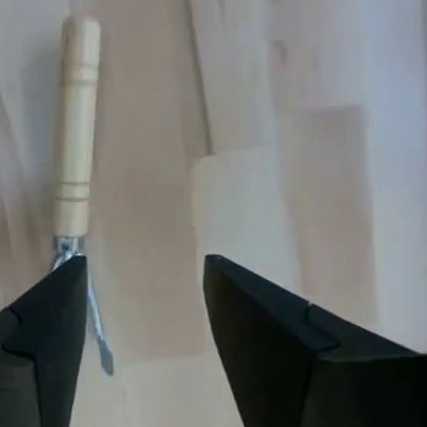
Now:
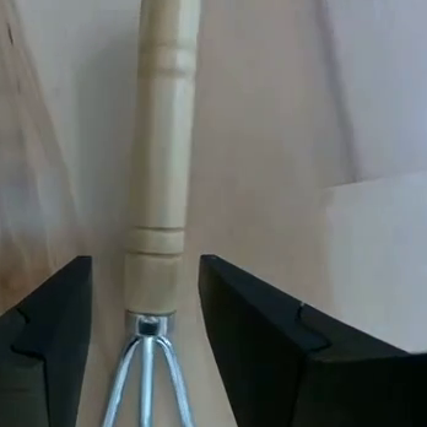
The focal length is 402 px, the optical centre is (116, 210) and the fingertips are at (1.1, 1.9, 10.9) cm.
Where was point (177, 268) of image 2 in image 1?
[85, 208]
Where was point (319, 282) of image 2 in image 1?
[186, 226]
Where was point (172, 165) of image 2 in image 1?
[81, 145]
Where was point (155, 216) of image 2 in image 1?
[70, 176]
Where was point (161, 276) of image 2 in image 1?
[75, 214]
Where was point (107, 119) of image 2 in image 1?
[42, 108]
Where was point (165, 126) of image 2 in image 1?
[75, 119]
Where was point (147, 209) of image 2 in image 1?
[65, 171]
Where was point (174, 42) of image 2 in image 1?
[81, 63]
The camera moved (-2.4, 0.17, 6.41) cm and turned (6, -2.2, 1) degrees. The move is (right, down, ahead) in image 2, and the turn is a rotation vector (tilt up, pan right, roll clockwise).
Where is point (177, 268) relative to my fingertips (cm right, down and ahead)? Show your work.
Same point in image 1: (85, 208)
Lens distortion: small
Corrected for the turn = (85, 208) rotated by (-6, 2.2, -1) degrees = (101, 251)
Disparity in x = 101 - 177 = -76 px
Pixels from centre = 101 - 116 = -15 px
Depth = (focal length * move right - pixels from centre * move ahead) / disparity = (402 * (-2.4) - (-15) * 6.41) / (-76) = (-964.8 - (-96.15)) / (-76) = -868.65 / (-76) = 11.4 cm
Right of the camera = (x - centre x) * depth / focal length = (177 - 116) * 11.4 / 402 = 1.7 cm
Down from the camera = (y - centre y) * depth / focal length = (268 - 210) * 11.4 / 402 = 1.6 cm
Offset = (right, down, depth) - fingertips = (1.7, 1.6, 11.4) - (1.1, 1.9, 10.9) = (0.6, -0.3, 0.5) cm
If I closed now, would that point be between the fingertips? maybe
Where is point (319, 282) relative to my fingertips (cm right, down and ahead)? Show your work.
Same point in image 1: (186, 226)
Lens distortion: small
Corrected for the turn = (186, 226) rotated by (-6, 2.2, -1) degrees = (203, 267)
Disparity in x = 203 - 319 = -116 px
Pixels from centre = 203 - 116 = 87 px
Depth = (focal length * move right - pixels from centre * move ahead) / disparity = (402 * (-2.4) - 87 * 6.41) / (-116) = (-964.8 - 557.67) / (-116) = -1522.47 / (-116) = 13.1 cm
Right of the camera = (x - centre x) * depth / focal length = (319 - 116) * 13.1 / 402 = 6.6 cm
Down from the camera = (y - centre y) * depth / focal length = (282 - 210) * 13.1 / 402 = 2.3 cm
Offset = (right, down, depth) - fingertips = (6.6, 2.3, 13.1) - (1.1, 1.9, 10.9) = (5.5, 0.4, 2.2) cm
If I closed now, would that point be between the fingertips? no
